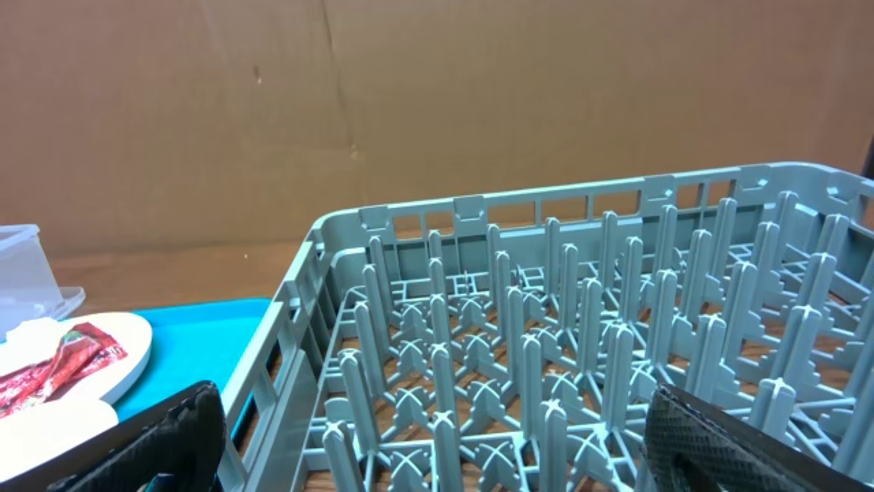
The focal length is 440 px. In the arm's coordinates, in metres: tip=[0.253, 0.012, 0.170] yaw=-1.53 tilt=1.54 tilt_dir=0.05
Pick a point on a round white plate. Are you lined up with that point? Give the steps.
Round white plate: at (49, 428)
Spot straight below the gripper: below the picture
Offset right in the picture ≈ -0.284 m
Offset up in the picture ≈ 0.143 m
Picture right, in the arm's axes = (cos(yaw), sin(yaw)) = (cos(-1.53), sin(-1.53)) = (0.041, -0.999)
Picture up, in the arm's axes = (-sin(yaw), cos(yaw)) = (0.999, 0.041)
Move = offset right · picture right + offset up · picture up = -0.284 · (0.041, -0.999) + 0.143 · (0.999, 0.041) = (0.131, 0.290) m
Goal = tip + move = (0.253, 0.012) + (0.131, 0.290) = (0.384, 0.302) m
Distance to move = √(0.131² + 0.290²) = 0.318 m
Lined up (within 0.02 m)? 0.318 ≥ 0.02, so no
